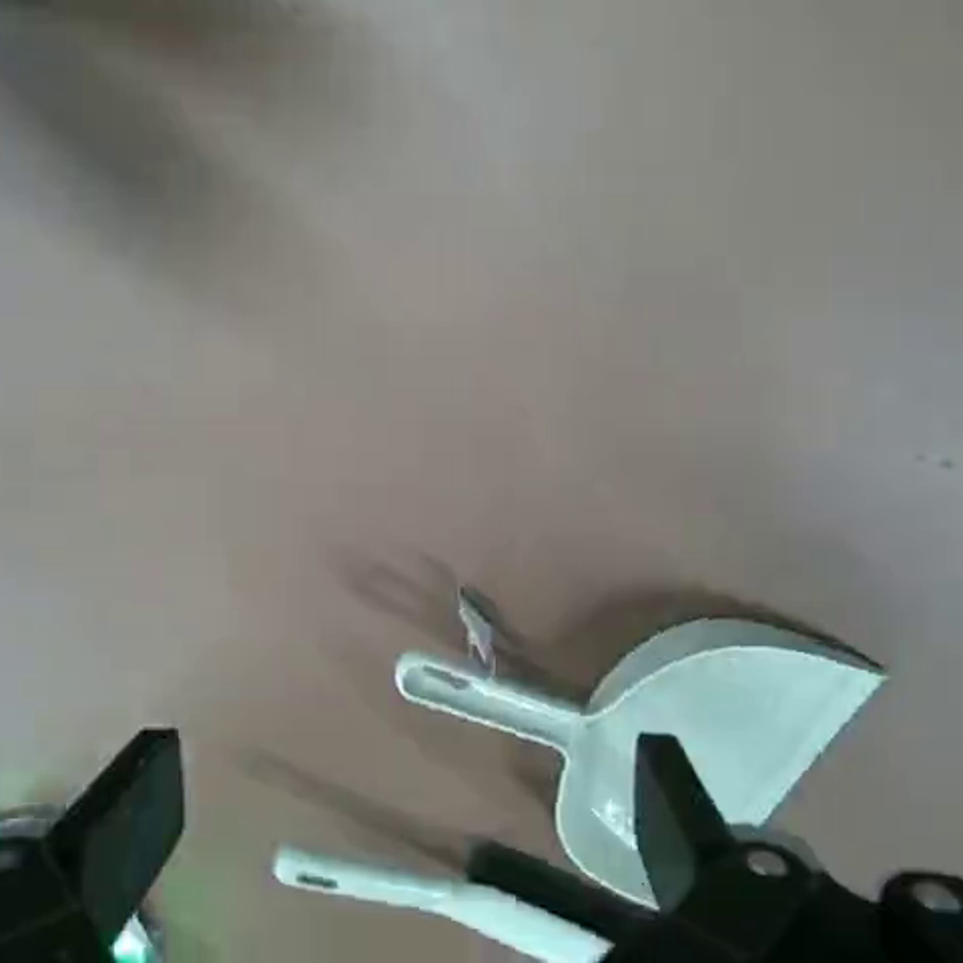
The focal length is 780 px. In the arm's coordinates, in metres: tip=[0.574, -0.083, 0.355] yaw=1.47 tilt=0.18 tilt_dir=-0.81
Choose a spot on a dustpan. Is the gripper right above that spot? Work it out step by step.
Dustpan: at (757, 697)
Going straight down, the gripper lands at: (518, 426)
Offset right in the picture ≈ 0.162 m
Offset up in the picture ≈ -0.177 m
Picture right, in the arm's axes = (cos(yaw), sin(yaw)) = (cos(1.47), sin(1.47)) = (0.101, 0.995)
Picture up, in the arm's axes = (-sin(yaw), cos(yaw)) = (-0.995, 0.101)
Move = offset right × picture right + offset up × picture up = 0.162 × (0.101, 0.995) + (-0.177) × (-0.995, 0.101) = (0.192, 0.143) m
Target = tip + move = (0.574, -0.083) + (0.192, 0.143) = (0.766, 0.060) m
Distance to move = √(0.192² + 0.143²) = 0.239 m
Lined up (within 0.02 m)? 0.239 ≥ 0.02, so no
